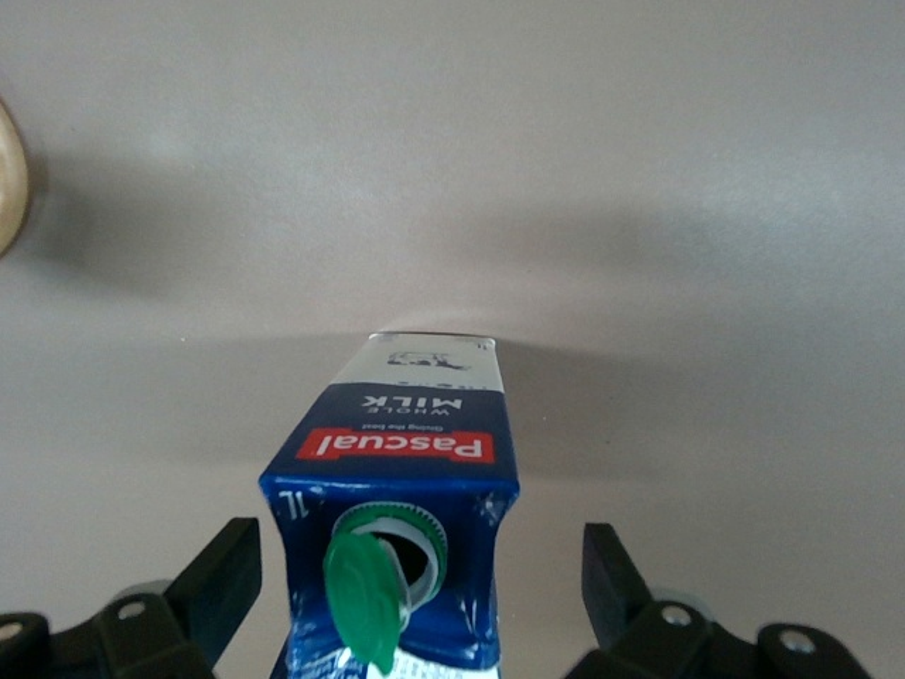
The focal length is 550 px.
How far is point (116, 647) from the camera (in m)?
0.09
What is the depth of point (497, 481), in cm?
14.3
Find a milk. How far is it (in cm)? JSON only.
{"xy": [402, 494], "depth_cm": 14.0}
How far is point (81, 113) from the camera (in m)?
0.30
